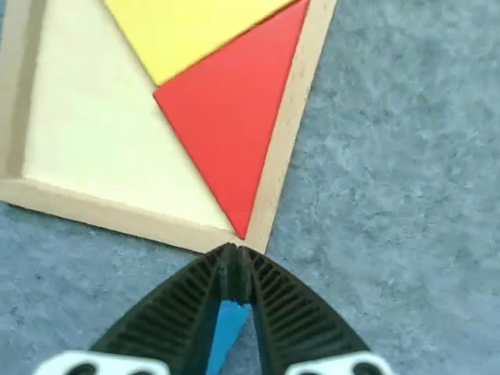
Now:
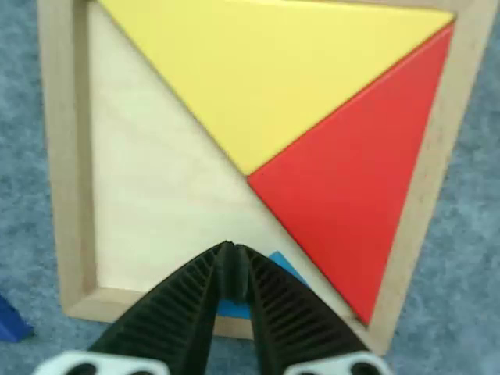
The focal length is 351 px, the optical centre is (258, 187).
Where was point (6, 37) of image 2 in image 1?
out of view
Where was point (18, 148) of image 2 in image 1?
out of view
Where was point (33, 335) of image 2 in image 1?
out of view
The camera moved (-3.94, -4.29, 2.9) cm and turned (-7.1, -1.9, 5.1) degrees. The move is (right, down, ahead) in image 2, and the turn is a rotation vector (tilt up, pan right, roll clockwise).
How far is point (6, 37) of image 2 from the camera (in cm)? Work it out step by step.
Match in image 1: out of view, so can't triangulate
Depth by eye ≈ 10.4 cm
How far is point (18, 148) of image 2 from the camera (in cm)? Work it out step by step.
Match in image 1: out of view, so can't triangulate
Depth by eye ≈ 11.5 cm
